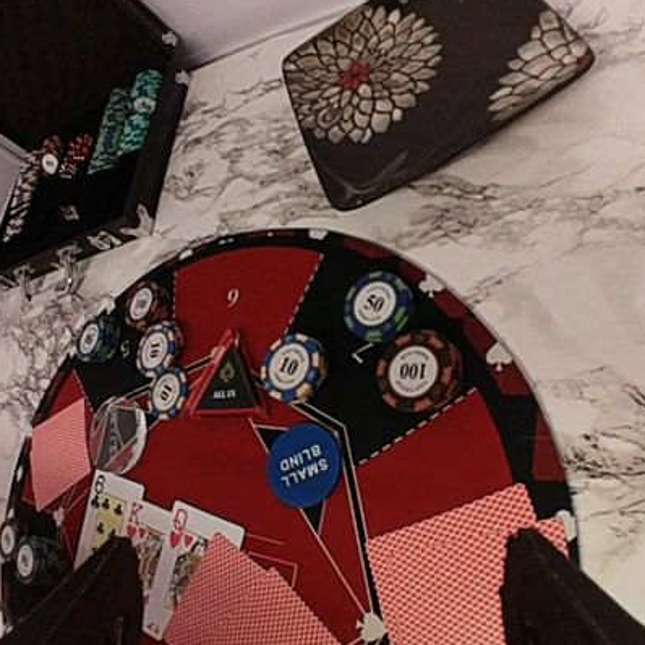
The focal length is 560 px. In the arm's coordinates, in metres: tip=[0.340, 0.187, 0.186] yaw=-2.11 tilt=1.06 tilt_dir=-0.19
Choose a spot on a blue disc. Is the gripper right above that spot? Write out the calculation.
Blue disc: pixel (303, 467)
Going straight down, the gripper lands at: (522, 556)
Offset right in the picture: about -0.115 m
Offset up in the picture: about 0.058 m
Picture right, in the arm's axes = (cos(yaw), sin(yaw)) = (cos(-2.11), sin(-2.11)) = (-0.513, -0.858)
Picture up, in the arm's axes = (-sin(yaw), cos(yaw)) = (0.858, -0.513)
Move = offset right * picture right + offset up * picture up = -0.115 * (-0.513, -0.858) + 0.058 * (0.858, -0.513) = (0.109, 0.069) m
Goal = tip + move = (0.340, 0.187) + (0.109, 0.069) = (0.449, 0.256) m
Distance to move = sqrt(0.109^2 + 0.069^2) = 0.129 m
Lined up (within 0.02 m)? 0.129 >= 0.02, so no
